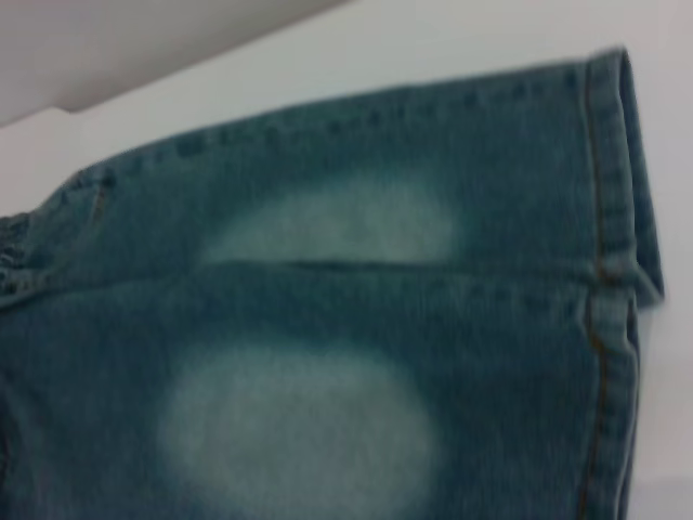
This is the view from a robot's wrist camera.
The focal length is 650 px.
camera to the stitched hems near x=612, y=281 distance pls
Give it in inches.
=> ~11.5 inches
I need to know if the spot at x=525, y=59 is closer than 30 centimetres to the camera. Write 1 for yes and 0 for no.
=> 0
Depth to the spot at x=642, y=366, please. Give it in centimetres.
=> ~28.1 centimetres
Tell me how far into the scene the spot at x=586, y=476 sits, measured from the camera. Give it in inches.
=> ~10.7 inches
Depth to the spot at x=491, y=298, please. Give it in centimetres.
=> ~30.7 centimetres
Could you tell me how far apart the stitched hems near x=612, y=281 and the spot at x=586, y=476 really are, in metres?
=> ~0.084 metres
